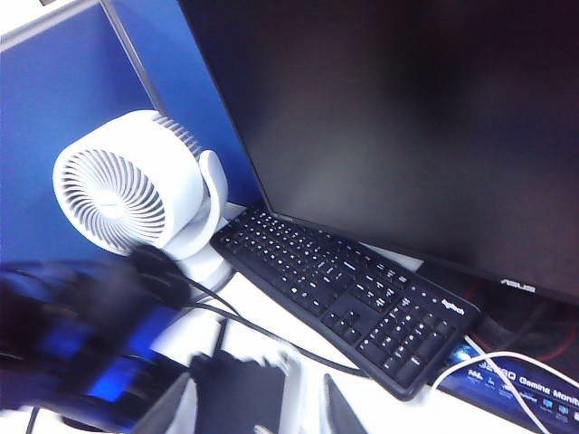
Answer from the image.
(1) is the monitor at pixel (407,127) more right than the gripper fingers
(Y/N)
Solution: Y
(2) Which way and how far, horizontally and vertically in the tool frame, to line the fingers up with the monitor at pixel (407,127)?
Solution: It's 9.4 centimeters to the right and 3.1 centimeters down.
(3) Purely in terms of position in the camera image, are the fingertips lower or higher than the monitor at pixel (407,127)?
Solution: In the camera image, the fingertips appear lower than the monitor at pixel (407,127).
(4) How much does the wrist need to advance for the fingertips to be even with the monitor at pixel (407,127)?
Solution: About 25.9 centimeters along the axis.
